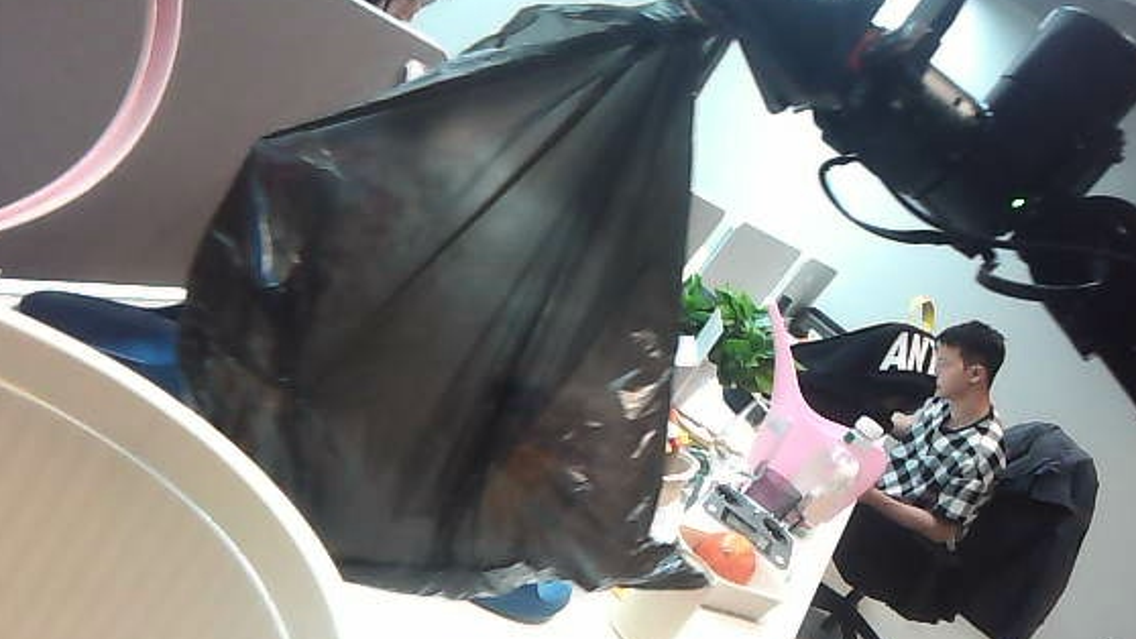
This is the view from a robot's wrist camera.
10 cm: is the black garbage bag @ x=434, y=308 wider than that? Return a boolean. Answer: True
